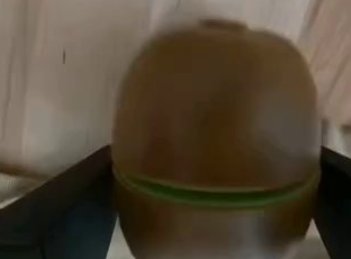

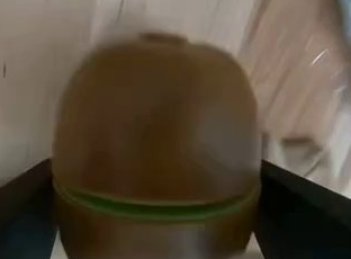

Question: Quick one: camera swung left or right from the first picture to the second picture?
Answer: right

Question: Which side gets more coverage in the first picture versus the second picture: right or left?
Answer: left

